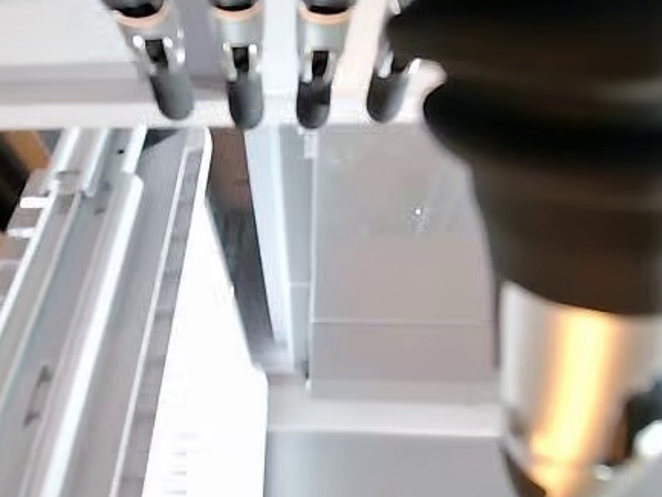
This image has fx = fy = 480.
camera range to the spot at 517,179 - 6.3 cm
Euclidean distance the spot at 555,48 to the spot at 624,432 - 6.2 cm
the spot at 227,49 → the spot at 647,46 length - 12.6 cm
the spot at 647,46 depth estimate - 4.9 cm
